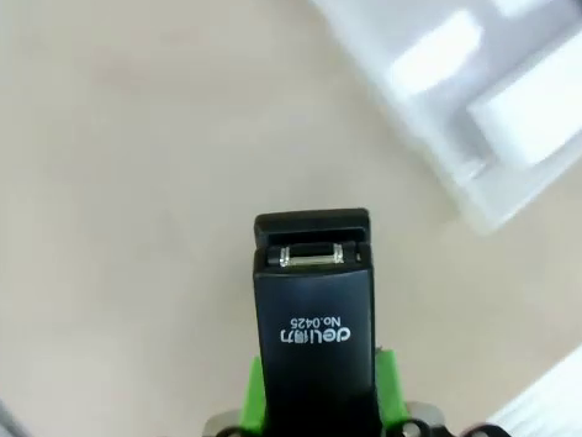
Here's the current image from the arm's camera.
the stapler located at (313, 317) depth (from camera) ... 0.11 meters
distance from camera to the surface at (573, 8) ... 0.29 meters
the surface at (486, 56) range from camera ... 0.30 meters
measured distance the surface at (315, 99) to the surface at (386, 225) ... 0.11 meters
